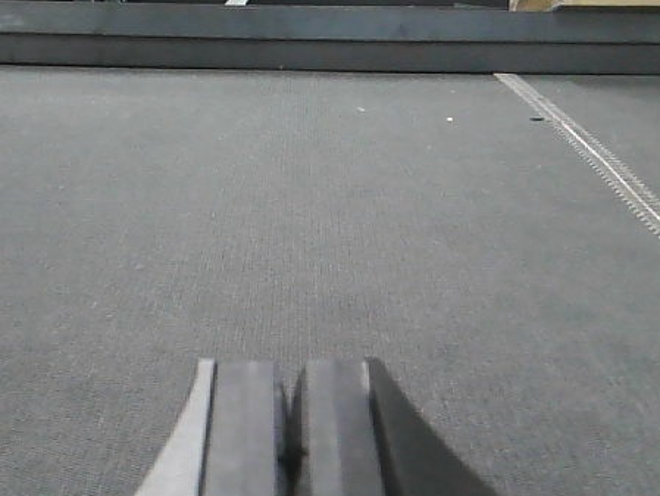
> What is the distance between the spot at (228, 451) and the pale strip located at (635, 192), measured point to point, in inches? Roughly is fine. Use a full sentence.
Going straight from the spot at (228, 451) to the pale strip located at (635, 192) covers 23 inches.
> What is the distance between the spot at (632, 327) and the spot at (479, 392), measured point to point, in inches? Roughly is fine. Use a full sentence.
Going straight from the spot at (632, 327) to the spot at (479, 392) covers 4 inches.
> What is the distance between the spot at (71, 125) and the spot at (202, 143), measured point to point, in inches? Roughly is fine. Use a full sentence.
Going straight from the spot at (71, 125) to the spot at (202, 143) covers 6 inches.
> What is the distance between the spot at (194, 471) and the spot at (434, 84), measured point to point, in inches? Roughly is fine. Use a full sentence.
Going straight from the spot at (194, 471) to the spot at (434, 84) covers 33 inches.
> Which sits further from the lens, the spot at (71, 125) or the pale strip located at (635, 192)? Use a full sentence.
Of the pale strip located at (635, 192) and the spot at (71, 125), the camera is farther from the spot at (71, 125).
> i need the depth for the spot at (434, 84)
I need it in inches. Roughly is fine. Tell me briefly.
The spot at (434, 84) is at a depth of 35 inches.
